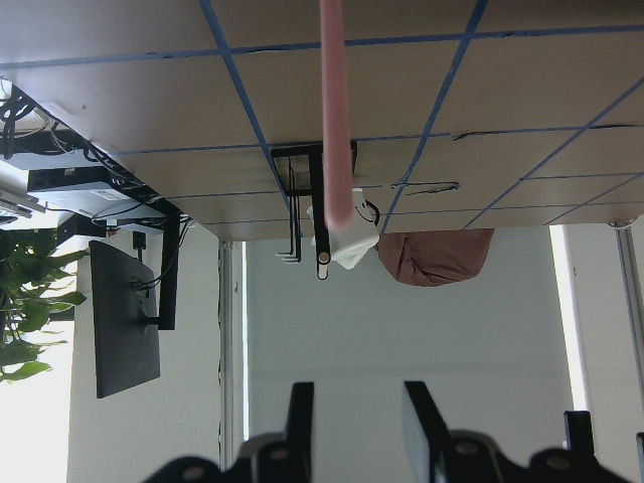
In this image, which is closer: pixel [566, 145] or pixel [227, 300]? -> pixel [566, 145]
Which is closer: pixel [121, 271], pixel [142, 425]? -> pixel [121, 271]
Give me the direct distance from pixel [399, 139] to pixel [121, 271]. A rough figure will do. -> approximately 75 cm
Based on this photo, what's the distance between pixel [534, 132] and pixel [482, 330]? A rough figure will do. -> approximately 189 cm
